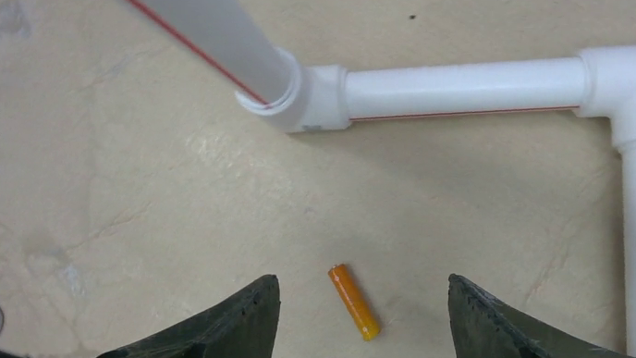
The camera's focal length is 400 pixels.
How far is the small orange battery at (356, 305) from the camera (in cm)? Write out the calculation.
Actual size ≈ 4.4 cm
Opposite edges: (335, 267), (374, 337)
Apparent size = √((374 − 335)² + (337 − 267)²) = 80 px
Depth = focal length × actual size / apparent size = 400 × 4.4 / 80 = 22.0 cm
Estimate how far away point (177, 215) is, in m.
0.240
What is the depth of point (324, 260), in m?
0.230
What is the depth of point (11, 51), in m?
0.255
